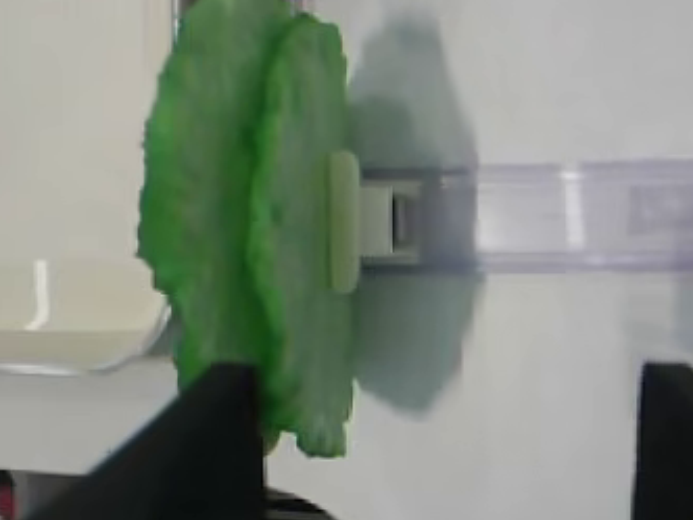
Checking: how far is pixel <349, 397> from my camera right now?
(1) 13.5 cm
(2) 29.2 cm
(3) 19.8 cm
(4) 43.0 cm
2
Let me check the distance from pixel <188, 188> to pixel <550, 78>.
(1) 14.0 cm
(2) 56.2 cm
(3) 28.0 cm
1
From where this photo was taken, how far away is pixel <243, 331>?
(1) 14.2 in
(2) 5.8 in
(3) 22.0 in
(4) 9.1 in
4
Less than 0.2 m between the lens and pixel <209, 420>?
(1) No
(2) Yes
2
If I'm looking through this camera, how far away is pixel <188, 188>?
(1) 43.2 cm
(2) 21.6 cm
2
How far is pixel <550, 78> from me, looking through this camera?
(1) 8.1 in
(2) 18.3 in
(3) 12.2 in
3
